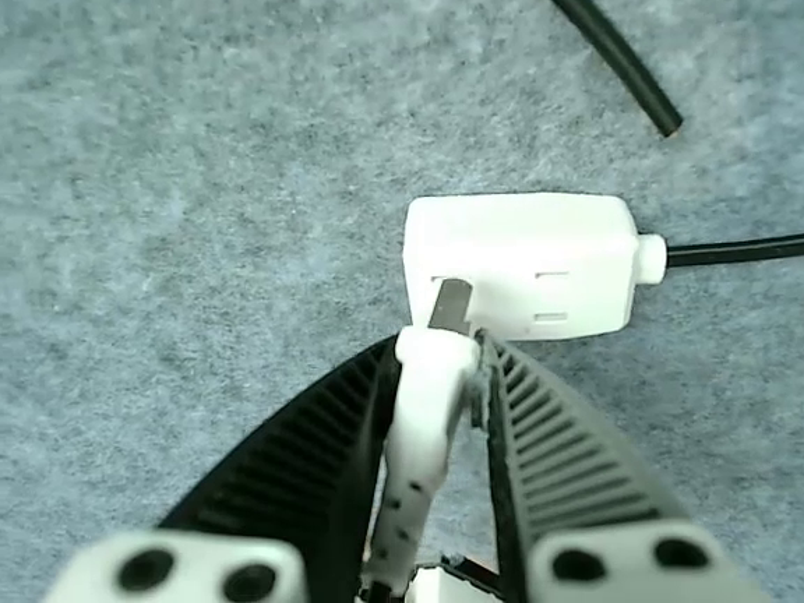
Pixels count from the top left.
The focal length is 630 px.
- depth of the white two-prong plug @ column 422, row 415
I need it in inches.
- 4.5 in.
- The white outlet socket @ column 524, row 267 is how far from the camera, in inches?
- 5.2 in.
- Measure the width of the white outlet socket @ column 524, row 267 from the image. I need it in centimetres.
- 3.3 cm.
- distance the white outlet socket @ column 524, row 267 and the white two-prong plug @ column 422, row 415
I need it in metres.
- 0.038 m.
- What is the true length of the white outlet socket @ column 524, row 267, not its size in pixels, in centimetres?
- 5.7 cm.
